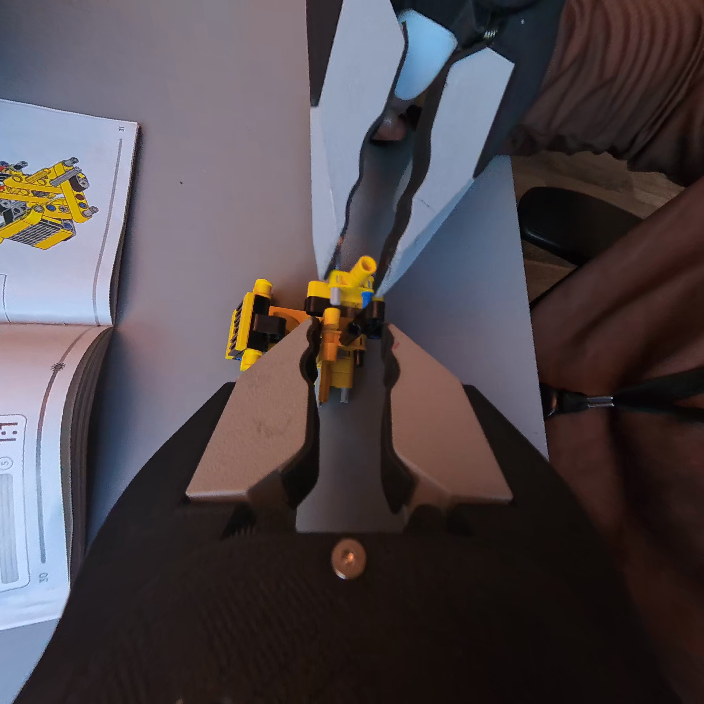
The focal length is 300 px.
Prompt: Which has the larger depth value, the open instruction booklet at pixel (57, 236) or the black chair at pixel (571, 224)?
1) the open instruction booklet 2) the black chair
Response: 2) the black chair

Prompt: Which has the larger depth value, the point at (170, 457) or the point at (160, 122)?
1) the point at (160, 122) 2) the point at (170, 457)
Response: 1) the point at (160, 122)

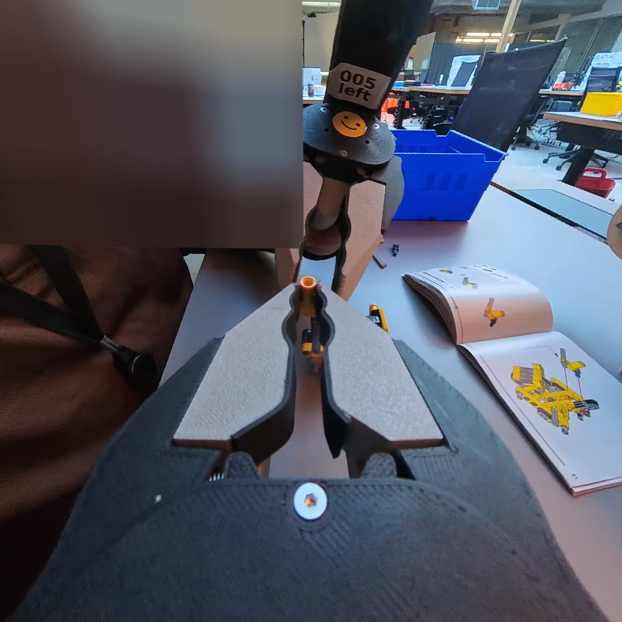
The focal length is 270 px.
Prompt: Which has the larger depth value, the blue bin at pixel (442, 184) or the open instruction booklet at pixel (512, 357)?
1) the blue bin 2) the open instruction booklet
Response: 1) the blue bin

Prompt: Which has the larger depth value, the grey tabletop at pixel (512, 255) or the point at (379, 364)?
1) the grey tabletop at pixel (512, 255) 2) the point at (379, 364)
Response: 1) the grey tabletop at pixel (512, 255)

